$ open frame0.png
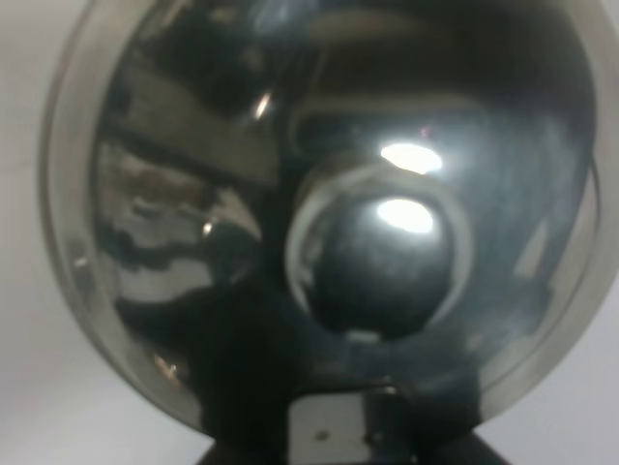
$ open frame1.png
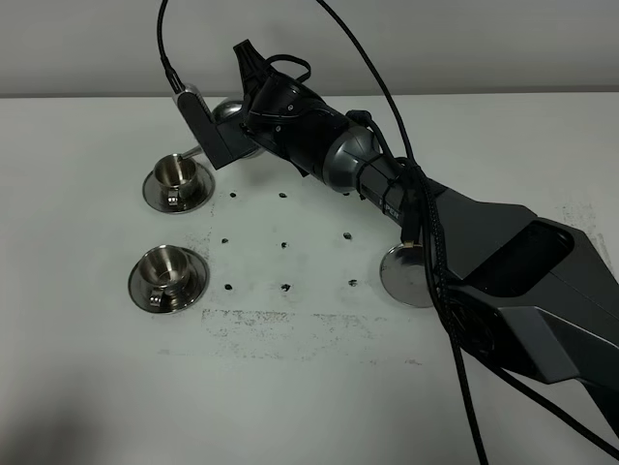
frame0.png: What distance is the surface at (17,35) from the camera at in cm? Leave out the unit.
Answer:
13.8
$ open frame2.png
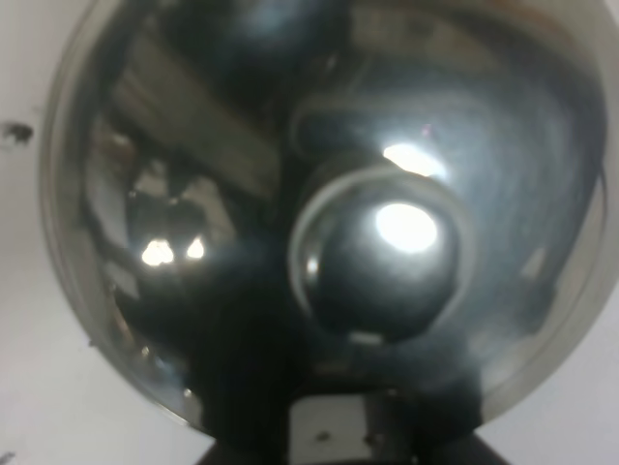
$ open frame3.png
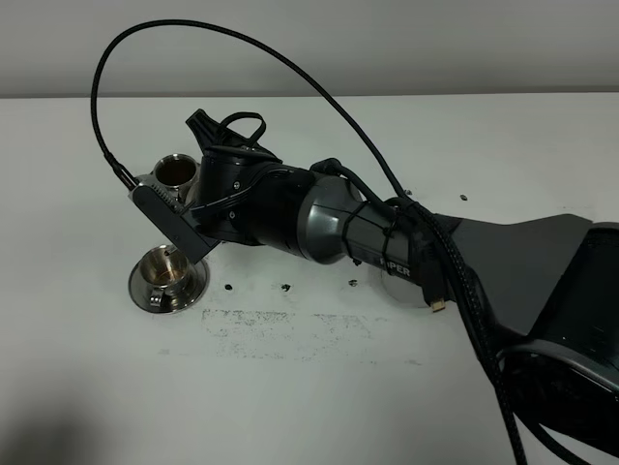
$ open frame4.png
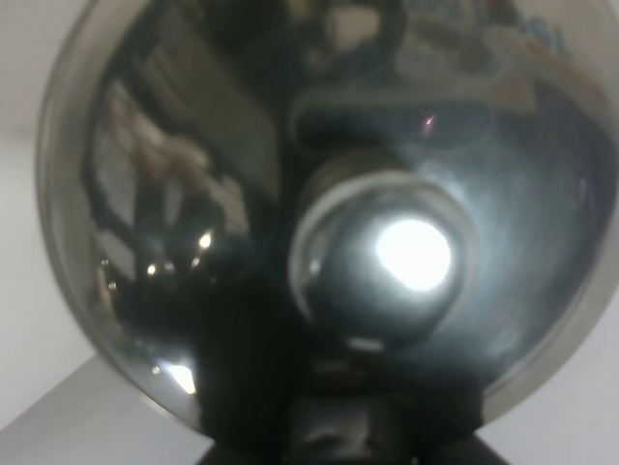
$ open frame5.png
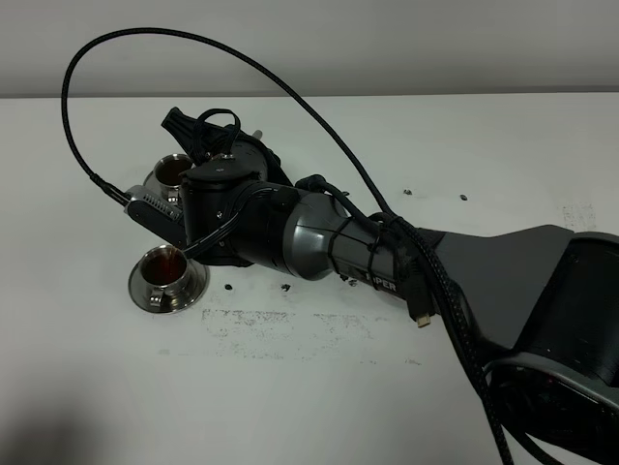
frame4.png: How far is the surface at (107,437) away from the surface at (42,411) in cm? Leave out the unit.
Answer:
5.7
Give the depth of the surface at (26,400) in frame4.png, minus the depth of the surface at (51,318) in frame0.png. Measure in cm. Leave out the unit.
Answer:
24.8
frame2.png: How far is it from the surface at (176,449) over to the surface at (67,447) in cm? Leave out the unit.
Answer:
10.0
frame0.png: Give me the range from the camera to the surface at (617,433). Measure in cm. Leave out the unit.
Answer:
27.4
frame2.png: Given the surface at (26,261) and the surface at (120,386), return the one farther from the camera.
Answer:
surface at (120,386)
